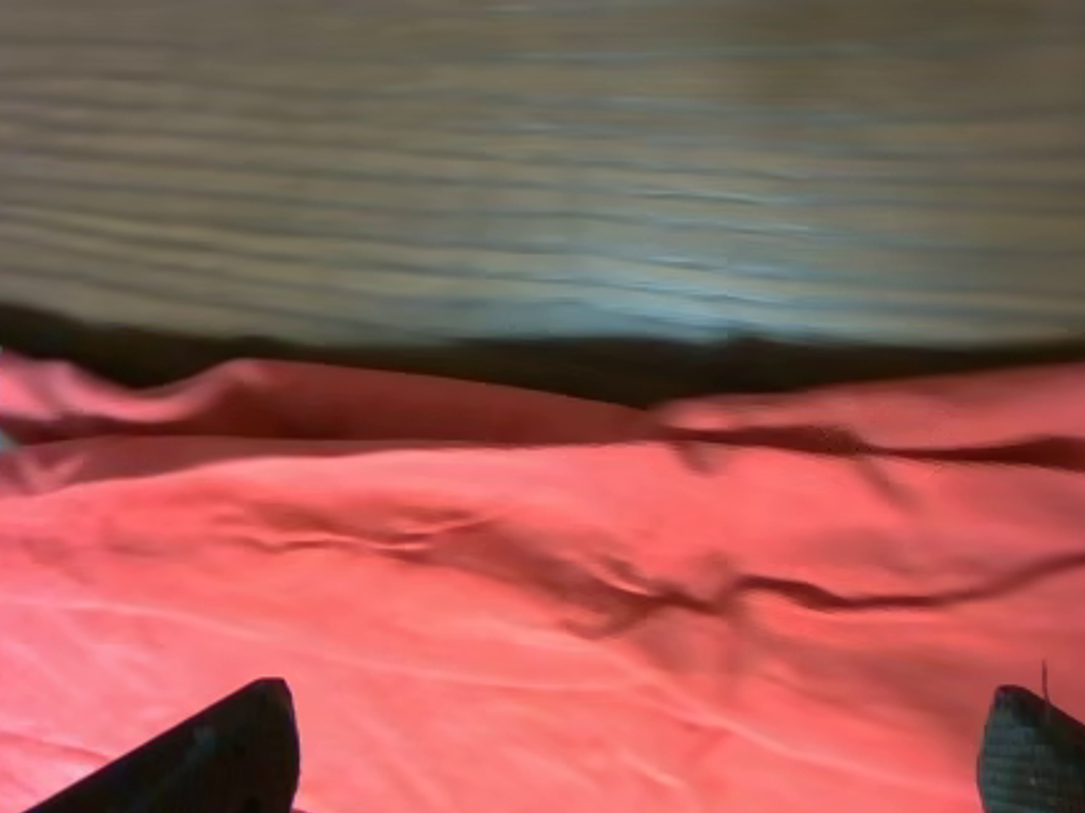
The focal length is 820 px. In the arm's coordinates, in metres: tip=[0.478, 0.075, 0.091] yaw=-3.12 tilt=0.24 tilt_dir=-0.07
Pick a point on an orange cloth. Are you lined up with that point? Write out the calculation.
Orange cloth: at (643, 633)
Spot straight below the gripper: (735, 469)
Gap right in the image ≈ -0.017 m
Gap up in the image ≈ -0.041 m
Image right, in the arm's axes = (cos(yaw), sin(yaw)) = (cos(-3.12), sin(-3.12)) = (-1.000, -0.022)
Image up, in the arm's axes = (-sin(yaw), cos(yaw)) = (0.022, -1.000)
Move = gap right × image right + gap up × image up = -0.017 × (-1.000, -0.022) + (-0.041) × (0.022, -1.000) = (0.016, 0.041) m
Target = tip + move = (0.478, 0.075) + (0.016, 0.041) = (0.494, 0.116) m
Length of the move = √(0.016² + 0.041²) = 0.044 m
Lined up (within 0.02 m)? 0.044 ≥ 0.02, so no
